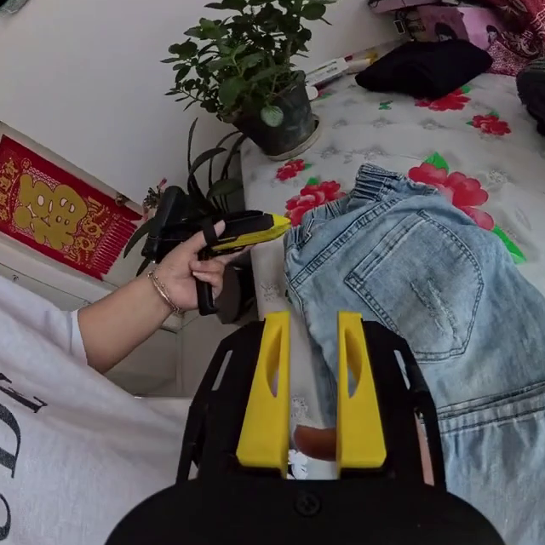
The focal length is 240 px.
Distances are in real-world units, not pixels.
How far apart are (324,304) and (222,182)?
668 millimetres

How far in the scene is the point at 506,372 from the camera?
143 mm

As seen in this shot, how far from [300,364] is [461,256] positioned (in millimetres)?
236

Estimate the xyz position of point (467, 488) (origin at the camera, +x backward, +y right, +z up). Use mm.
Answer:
(-108, 178, -190)

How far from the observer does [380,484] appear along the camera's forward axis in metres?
0.036

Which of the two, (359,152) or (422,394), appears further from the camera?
(359,152)

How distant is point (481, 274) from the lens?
0.622 ft

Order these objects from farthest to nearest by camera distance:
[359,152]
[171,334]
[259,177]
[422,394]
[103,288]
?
1. [171,334]
2. [103,288]
3. [259,177]
4. [359,152]
5. [422,394]

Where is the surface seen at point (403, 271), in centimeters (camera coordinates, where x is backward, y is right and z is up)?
(-23.1, 13.8, 0.6)

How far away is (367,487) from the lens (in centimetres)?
3.6

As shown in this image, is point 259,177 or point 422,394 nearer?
point 422,394

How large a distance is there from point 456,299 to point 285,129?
0.495 m

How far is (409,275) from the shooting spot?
0.226 m

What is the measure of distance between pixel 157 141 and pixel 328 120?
0.711m

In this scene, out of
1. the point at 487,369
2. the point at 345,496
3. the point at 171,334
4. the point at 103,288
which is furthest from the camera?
the point at 171,334

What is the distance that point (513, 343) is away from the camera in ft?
0.490

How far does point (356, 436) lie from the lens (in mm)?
54

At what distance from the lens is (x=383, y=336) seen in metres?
0.090

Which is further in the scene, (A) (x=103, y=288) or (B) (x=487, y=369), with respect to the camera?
(A) (x=103, y=288)

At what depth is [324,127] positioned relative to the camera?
1.882ft

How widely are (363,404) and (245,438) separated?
38mm

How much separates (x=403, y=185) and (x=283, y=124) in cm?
32.2

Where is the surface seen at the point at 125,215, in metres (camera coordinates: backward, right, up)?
(-1.268, -0.858, 0.359)
